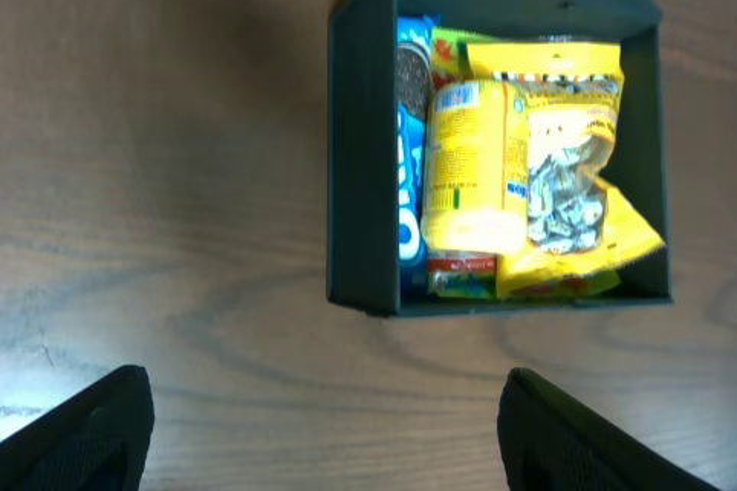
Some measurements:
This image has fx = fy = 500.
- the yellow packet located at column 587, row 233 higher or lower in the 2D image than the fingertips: higher
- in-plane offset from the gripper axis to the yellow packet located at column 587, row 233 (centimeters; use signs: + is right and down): [16.4, 7.1]
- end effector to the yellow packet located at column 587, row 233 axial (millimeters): 199
